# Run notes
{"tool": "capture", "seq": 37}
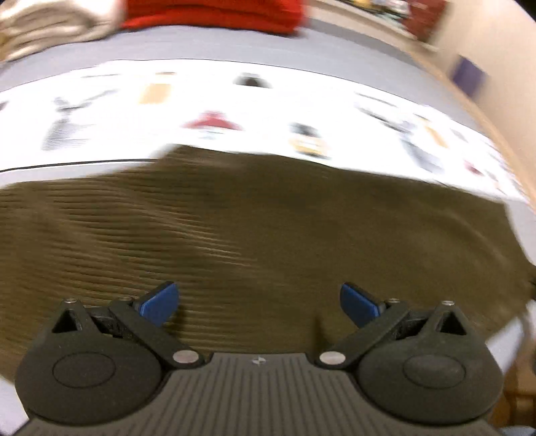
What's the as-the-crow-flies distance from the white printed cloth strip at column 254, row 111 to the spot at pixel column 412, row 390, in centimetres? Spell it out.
Thirty-eight centimetres
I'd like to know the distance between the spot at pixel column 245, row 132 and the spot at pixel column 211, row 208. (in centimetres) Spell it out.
Fifteen centimetres
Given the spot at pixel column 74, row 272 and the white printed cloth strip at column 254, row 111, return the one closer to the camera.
The spot at pixel column 74, row 272
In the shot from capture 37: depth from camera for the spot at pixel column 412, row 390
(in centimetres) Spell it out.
Four centimetres
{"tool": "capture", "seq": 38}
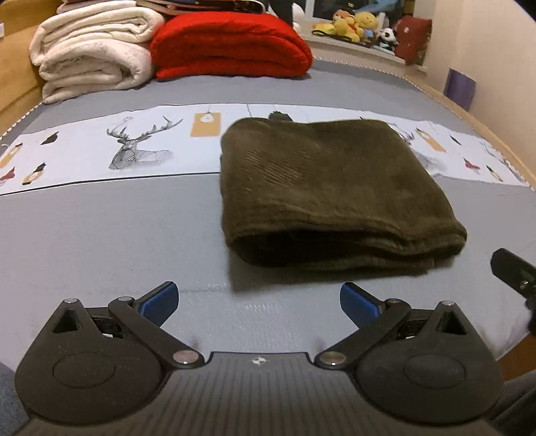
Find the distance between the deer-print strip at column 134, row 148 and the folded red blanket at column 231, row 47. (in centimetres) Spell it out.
Fifty-six centimetres
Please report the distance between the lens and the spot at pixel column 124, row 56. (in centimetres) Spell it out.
Sixty-two centimetres
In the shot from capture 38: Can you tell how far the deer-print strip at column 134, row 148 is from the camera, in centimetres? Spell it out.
Forty-two centimetres
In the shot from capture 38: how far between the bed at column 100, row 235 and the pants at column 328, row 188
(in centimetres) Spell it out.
Twenty-nine centimetres
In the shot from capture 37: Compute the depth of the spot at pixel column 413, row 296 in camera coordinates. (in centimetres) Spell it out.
Twenty-one centimetres
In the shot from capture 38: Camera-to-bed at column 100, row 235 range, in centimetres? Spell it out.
Twenty-eight centimetres
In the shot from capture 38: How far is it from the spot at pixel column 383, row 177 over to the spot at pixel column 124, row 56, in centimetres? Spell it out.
Eighty-seven centimetres
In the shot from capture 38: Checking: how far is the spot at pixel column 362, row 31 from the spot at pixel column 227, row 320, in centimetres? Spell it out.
One hundred seventy-nine centimetres
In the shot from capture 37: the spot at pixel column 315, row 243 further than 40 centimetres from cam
No
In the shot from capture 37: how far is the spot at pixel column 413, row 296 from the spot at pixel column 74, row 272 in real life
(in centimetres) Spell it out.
Thirty-one centimetres
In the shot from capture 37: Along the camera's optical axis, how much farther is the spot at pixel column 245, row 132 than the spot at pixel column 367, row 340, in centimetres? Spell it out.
Twenty-five centimetres
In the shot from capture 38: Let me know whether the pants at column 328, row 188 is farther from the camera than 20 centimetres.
Yes
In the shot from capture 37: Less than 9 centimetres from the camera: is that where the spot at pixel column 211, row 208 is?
No
